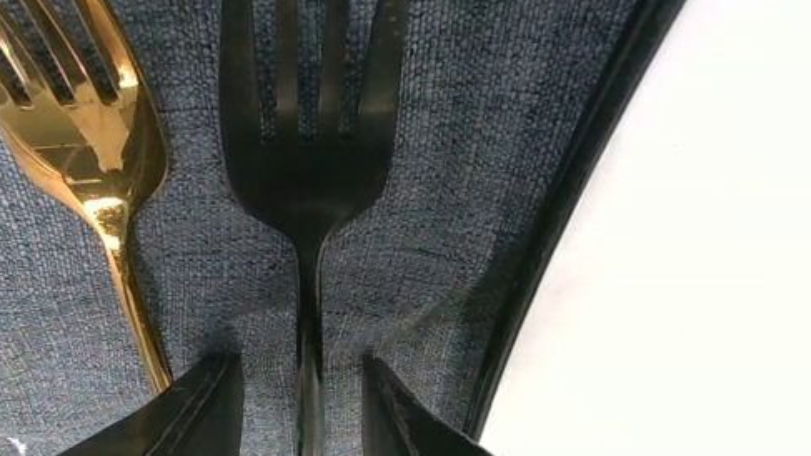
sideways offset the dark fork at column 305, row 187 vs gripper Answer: Close to 0.1 inches right.
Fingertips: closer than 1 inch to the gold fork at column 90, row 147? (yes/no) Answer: no
